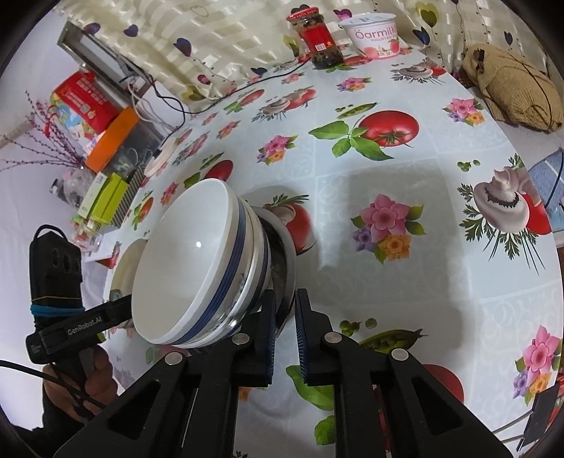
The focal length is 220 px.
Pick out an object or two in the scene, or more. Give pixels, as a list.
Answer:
- red-lidded jar (317, 38)
- yogurt tub (375, 33)
- steel bowl (282, 253)

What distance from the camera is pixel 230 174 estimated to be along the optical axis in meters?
0.288

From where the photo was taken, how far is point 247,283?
10.6cm

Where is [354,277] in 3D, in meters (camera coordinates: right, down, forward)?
(0.052, 0.027, 0.147)

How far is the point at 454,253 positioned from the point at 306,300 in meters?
0.110

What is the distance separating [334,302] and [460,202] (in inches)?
5.02

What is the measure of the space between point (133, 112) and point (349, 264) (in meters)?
0.840

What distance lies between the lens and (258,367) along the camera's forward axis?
0.216 ft

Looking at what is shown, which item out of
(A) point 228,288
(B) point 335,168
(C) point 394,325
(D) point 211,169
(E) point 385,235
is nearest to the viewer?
(A) point 228,288

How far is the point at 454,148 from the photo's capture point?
0.140 meters

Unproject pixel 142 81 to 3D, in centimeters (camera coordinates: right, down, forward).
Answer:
(-47.9, -54.3, 48.0)

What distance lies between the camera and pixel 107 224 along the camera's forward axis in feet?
1.708

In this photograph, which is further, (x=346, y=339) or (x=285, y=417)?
(x=285, y=417)

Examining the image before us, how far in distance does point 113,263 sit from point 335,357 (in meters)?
0.574

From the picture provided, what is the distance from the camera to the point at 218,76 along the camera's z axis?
459 mm

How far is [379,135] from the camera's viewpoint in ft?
0.622

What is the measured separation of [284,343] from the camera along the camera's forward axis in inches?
5.96

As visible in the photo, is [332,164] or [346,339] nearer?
[346,339]
